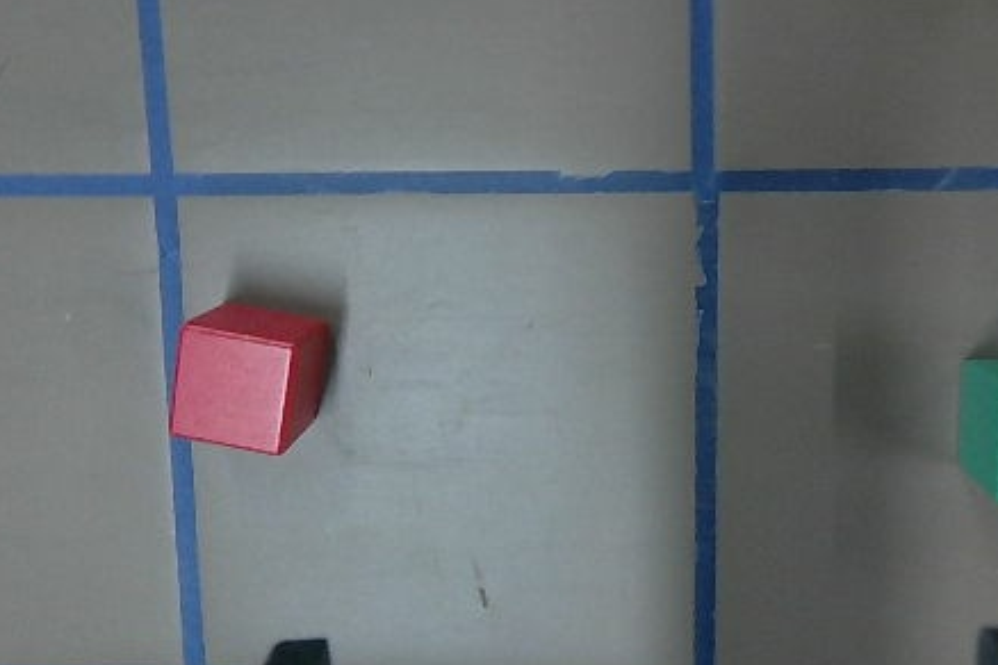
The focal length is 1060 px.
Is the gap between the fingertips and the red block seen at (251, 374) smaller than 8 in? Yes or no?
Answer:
no
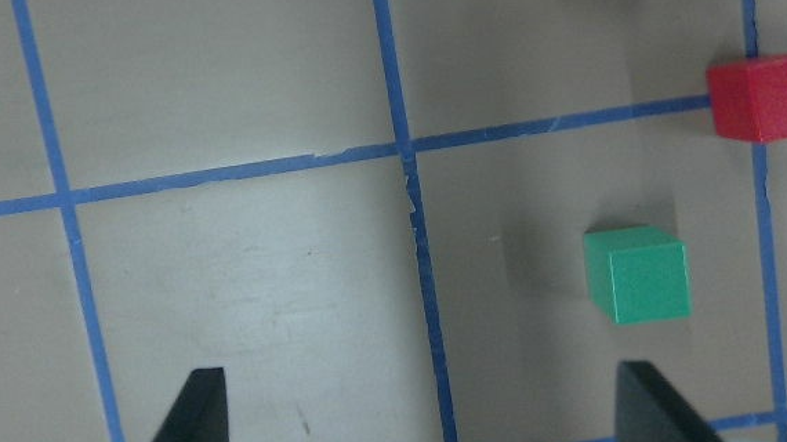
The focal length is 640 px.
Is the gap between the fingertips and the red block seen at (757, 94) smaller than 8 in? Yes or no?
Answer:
no
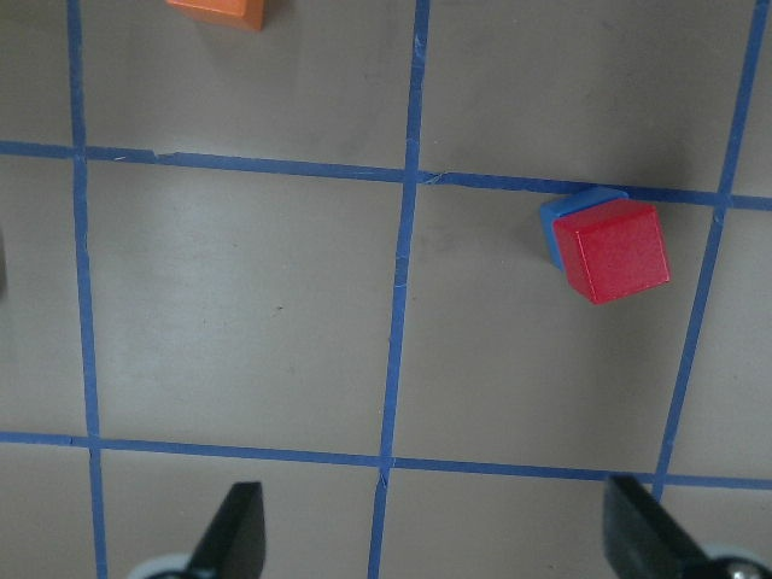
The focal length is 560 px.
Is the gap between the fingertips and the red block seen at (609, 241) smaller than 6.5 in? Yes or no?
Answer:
no
